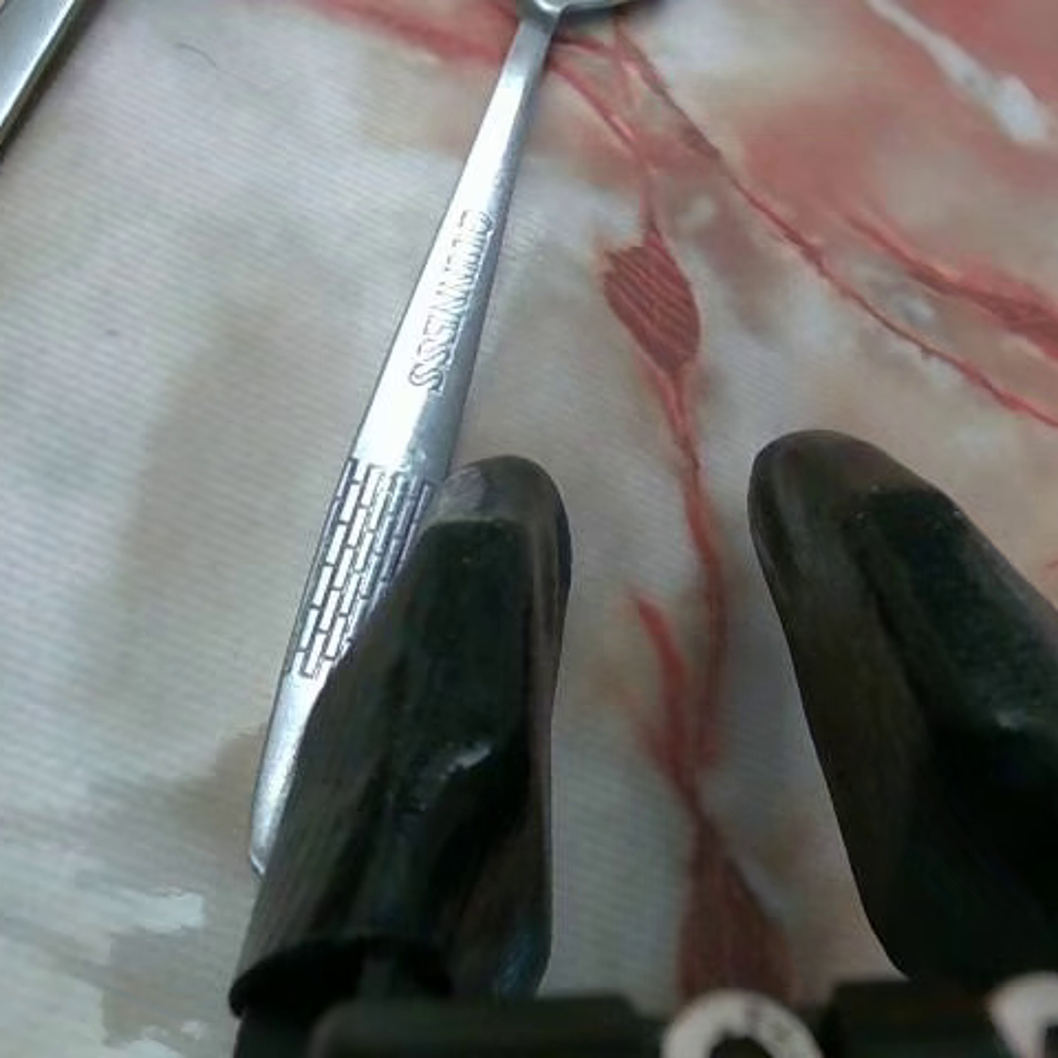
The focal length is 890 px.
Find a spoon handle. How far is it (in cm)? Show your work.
Position in the image: (441, 331)
Endpoints: (366, 411), (453, 444)
Apparent span = sqrt((453 - 366)^2 + (444 - 411)^2) = 93 px
Physical span ≈ 1.1 cm
Depth = focal length * physical span / apparent span = 890 * 1.1 / 93 = 10.5 cm
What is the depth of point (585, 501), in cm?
11.3
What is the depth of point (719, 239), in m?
0.13
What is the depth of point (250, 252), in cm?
11.4
